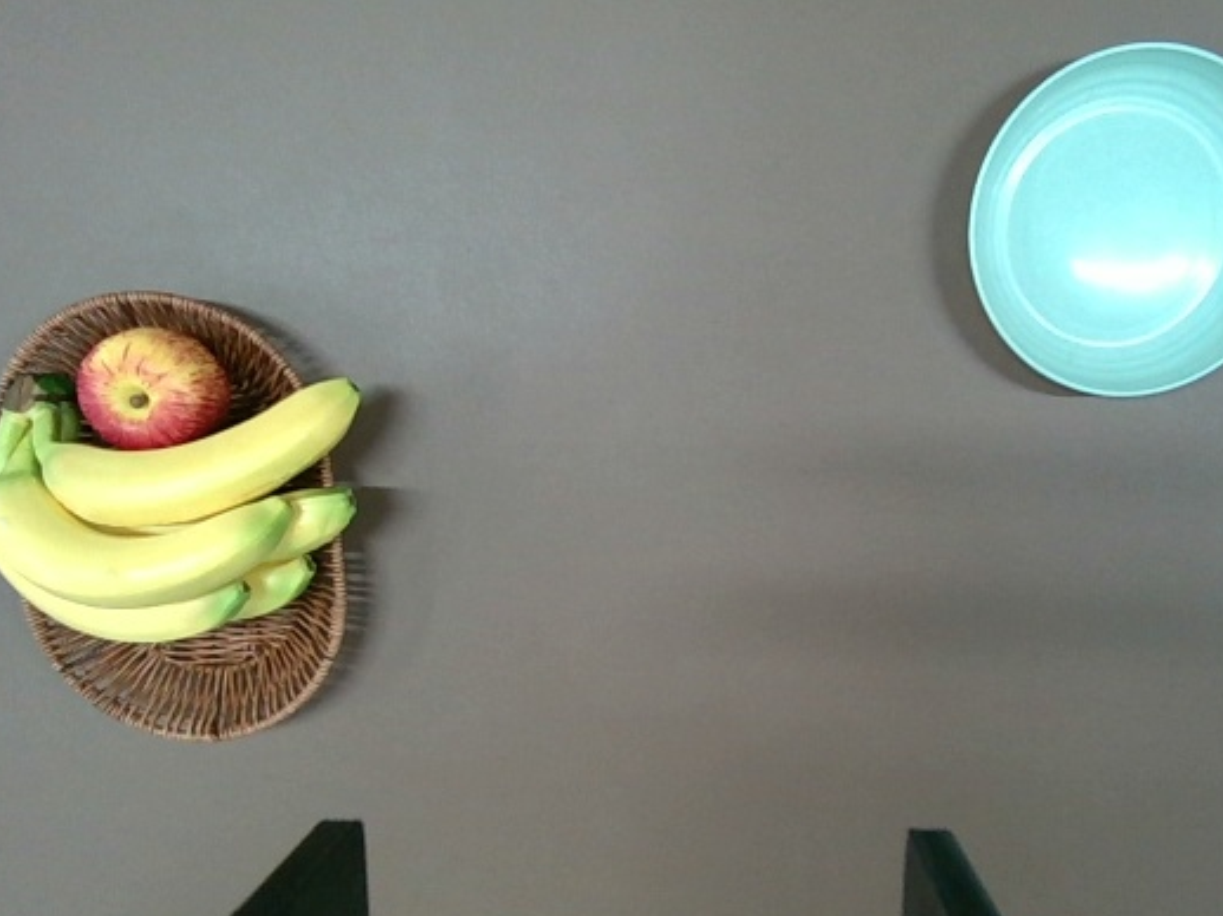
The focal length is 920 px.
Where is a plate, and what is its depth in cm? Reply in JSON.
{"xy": [1141, 187], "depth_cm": 54.6}
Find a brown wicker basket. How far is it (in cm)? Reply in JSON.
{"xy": [239, 678], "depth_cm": 59.3}
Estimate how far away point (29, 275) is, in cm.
55.4
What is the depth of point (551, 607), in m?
0.600
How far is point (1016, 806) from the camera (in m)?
0.630
